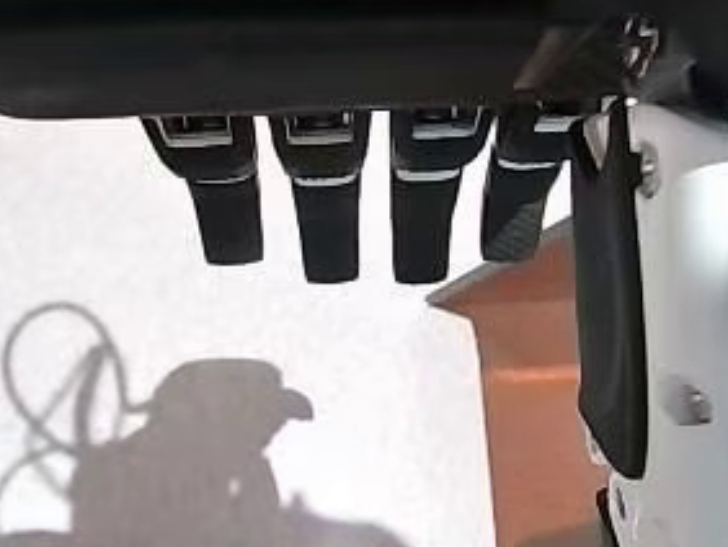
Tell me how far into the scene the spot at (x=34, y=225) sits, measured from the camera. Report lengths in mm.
Approximately 607 millimeters.
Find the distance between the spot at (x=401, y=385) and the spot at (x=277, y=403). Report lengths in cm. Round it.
Approximately 9 centimeters.
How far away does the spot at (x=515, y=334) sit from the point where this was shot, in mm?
Approximately 652 millimeters.
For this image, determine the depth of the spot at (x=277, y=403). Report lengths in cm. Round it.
Approximately 59 centimeters.
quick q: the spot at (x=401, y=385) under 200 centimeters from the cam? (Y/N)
Y.
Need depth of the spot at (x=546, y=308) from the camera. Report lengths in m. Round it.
Approximately 0.67 meters.
